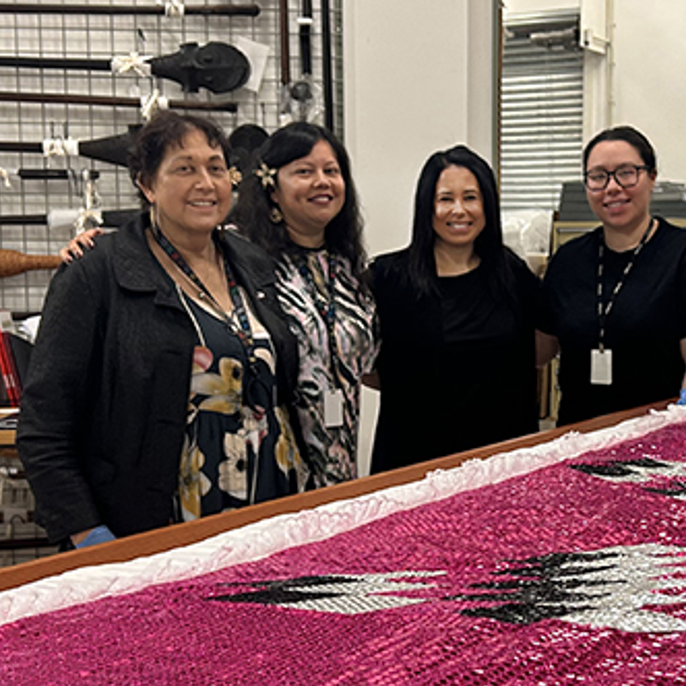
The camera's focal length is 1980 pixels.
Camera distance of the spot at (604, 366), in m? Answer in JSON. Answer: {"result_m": 3.971}
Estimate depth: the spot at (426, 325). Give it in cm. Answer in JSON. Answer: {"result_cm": 386.0}
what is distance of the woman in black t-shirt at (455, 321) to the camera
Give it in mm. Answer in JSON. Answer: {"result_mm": 3872}
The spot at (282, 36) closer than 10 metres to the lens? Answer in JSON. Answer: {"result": true}
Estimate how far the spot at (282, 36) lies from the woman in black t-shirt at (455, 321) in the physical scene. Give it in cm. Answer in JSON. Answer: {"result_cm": 167.3}
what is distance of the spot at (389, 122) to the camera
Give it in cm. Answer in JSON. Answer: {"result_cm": 522.0}
